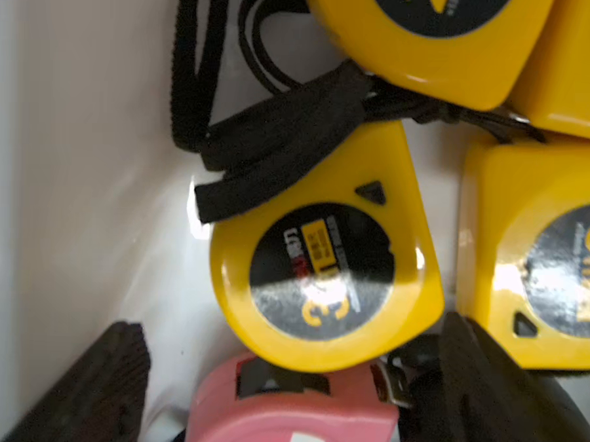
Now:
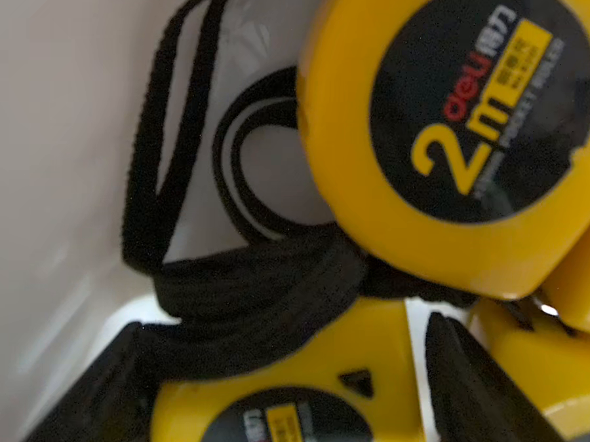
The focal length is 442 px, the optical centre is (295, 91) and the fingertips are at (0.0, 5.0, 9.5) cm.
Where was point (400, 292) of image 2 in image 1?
[397, 114]
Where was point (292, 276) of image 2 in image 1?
[313, 100]
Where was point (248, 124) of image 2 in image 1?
[263, 9]
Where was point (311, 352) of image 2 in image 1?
[332, 170]
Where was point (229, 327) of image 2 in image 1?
[264, 160]
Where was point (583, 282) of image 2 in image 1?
[542, 85]
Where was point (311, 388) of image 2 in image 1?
[334, 203]
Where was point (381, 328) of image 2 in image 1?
[386, 143]
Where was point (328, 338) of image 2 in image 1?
[344, 156]
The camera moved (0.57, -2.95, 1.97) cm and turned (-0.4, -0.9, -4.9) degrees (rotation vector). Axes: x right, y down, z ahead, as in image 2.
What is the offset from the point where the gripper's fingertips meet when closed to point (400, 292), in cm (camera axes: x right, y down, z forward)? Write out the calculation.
Match in image 1: (397, 114)
Lens distortion: small
Corrected for the turn = (397, 114) rotated by (0.4, 0.9, 4.9) degrees = (402, 120)
Disparity in y = 120 - 292 = -172 px
Pixels from centre = 120 - 91 = 29 px
Depth = (focal length * move down - pixels from centre * move ahead) / disparity = (442 * (-2.95) - 29 * 1.97) / (-172) = (-1303.9 - 57.13) / (-172) = -1361.03 / (-172) = 7.9 cm
Right of the camera ≈ 1.9 cm
Down from the camera ≈ 3.4 cm
From the fingertips = (right, down, depth) - fingertips = (1.9, 3.4, 7.9) - (0.0, 5.0, 9.5) = (1.9, -1.6, -1.6) cm
Is that point where the fingertips would close? no
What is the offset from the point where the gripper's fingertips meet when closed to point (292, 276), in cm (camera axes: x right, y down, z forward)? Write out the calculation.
Match in image 1: (313, 100)
Lens distortion: small
Corrected for the turn = (313, 100) rotated by (0.4, 0.9, 4.9) degrees = (319, 99)
Disparity in y = 99 - 276 = -177 px
Pixels from centre = 99 - 91 = 8 px
Depth = (focal length * move down - pixels from centre * move ahead) / disparity = (442 * (-2.95) - 8 * 1.97) / (-177) = (-1303.9 - 15.76) / (-177) = -1319.66 / (-177) = 7.5 cm
Right of the camera ≈ 0.0 cm
Down from the camera ≈ 2.9 cm
From the fingertips = (right, down, depth) - fingertips = (0.0, 2.9, 7.5) - (0.0, 5.0, 9.5) = (0.0, -2.1, -2.0) cm
Is that point where the fingertips would close? no
